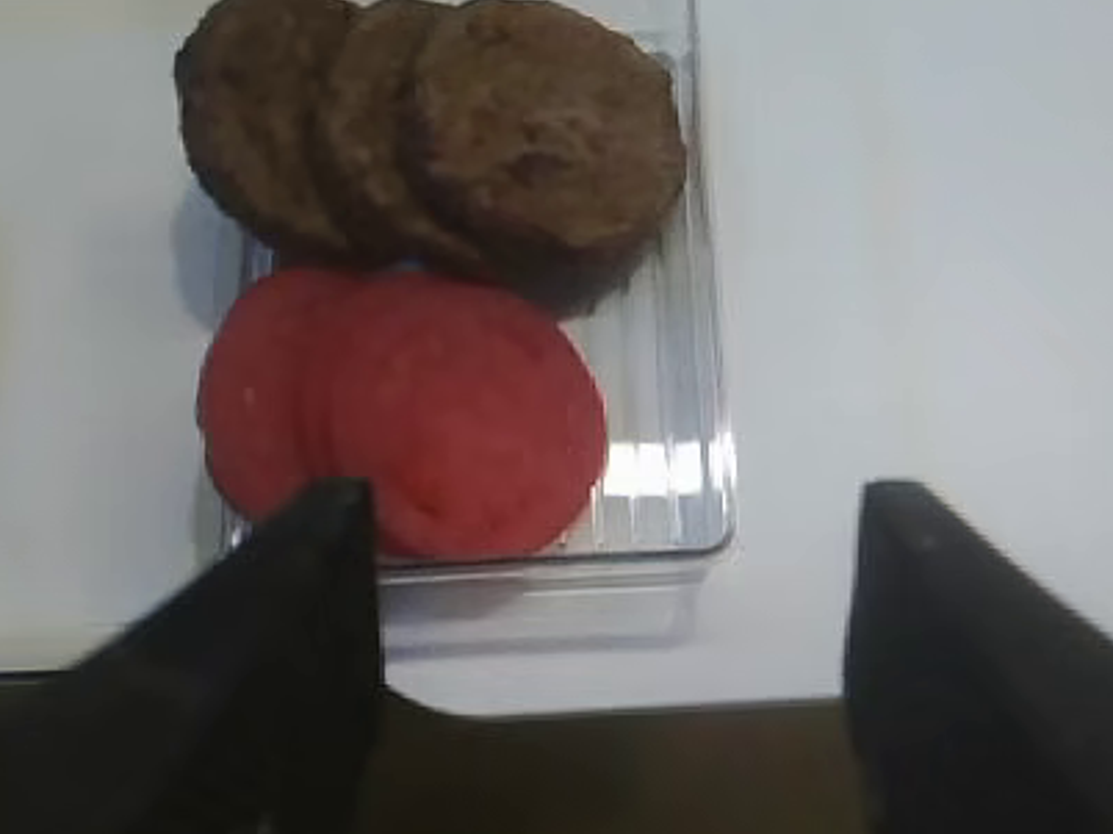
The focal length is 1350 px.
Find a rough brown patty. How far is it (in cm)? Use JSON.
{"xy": [541, 134], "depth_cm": 39.4}
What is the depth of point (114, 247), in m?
0.433
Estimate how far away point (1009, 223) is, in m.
0.420
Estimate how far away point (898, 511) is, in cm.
11.0
